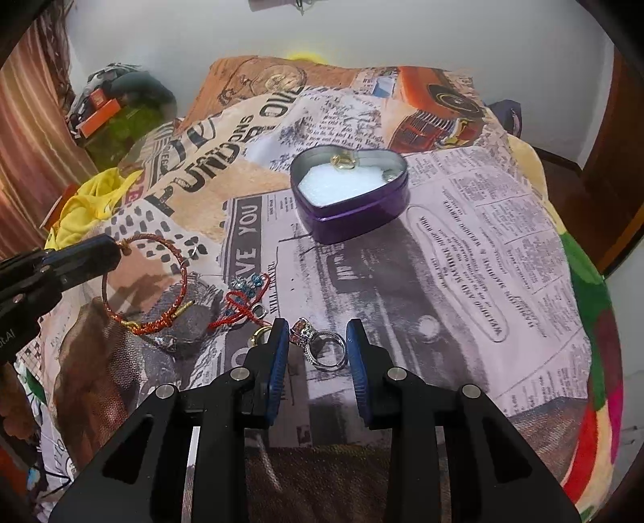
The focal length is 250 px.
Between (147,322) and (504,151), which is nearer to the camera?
(147,322)

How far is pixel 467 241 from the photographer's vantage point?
0.159m

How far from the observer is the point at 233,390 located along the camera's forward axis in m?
0.069

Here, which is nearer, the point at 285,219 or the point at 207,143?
the point at 285,219

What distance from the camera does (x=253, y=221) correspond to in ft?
0.677

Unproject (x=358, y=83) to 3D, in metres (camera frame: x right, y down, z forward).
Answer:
(0.120, -0.491, 0.529)

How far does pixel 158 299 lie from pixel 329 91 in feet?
1.125

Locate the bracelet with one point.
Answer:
(147, 282)

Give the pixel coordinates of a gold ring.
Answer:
(344, 161)

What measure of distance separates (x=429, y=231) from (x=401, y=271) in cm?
4.7

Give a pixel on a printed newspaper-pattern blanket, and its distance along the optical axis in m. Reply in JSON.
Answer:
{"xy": [483, 250], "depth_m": 0.152}

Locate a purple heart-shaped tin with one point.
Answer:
(350, 193)

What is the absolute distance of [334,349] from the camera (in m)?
0.127

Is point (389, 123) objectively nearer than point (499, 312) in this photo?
No

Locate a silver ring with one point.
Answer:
(327, 347)

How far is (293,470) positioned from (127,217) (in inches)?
9.27

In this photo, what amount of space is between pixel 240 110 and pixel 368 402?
0.392 m

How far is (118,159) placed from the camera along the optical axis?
1.093 m

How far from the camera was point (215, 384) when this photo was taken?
7.1 centimetres

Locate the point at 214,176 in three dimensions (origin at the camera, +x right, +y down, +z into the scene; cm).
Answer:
(-10.5, -9.4, 23.5)

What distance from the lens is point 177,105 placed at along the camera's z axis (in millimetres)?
1242

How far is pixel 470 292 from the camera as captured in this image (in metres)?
0.133
